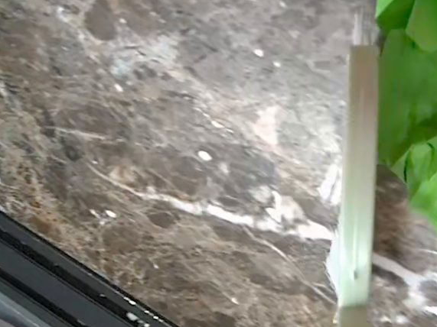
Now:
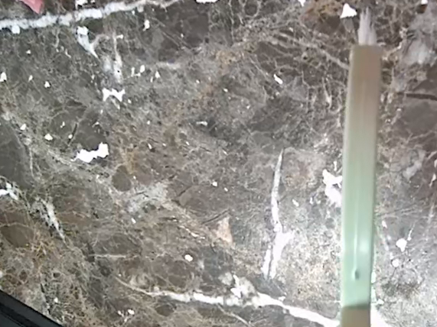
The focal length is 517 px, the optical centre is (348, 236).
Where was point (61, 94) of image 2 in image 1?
out of view
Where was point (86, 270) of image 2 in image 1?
[42, 147]
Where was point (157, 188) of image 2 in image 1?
[160, 44]
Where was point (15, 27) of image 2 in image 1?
out of view
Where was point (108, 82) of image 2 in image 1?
out of view
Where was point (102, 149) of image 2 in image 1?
out of view
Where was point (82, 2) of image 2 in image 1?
out of view
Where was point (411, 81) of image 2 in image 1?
out of view
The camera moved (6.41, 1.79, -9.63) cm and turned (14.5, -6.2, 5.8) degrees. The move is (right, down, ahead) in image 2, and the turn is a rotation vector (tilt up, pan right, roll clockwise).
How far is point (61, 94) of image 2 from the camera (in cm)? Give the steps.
Same point in image 1: out of view, so can't triangulate
Depth by eye ~ 34.9 cm
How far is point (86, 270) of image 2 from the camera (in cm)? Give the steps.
Same point in image 1: (42, 147)
Lens distortion: small, but non-square pixels can throw off triangulation
Depth by eye ~ 37.8 cm
